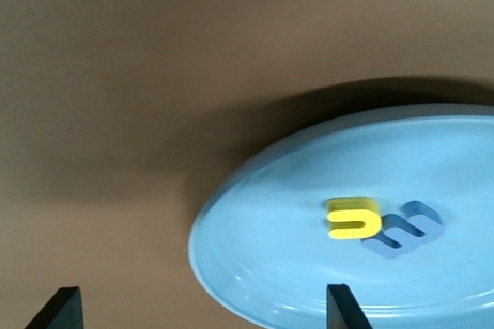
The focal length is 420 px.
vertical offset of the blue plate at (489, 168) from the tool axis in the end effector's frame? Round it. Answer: up by 5 cm
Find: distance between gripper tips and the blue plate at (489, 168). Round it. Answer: 13 cm
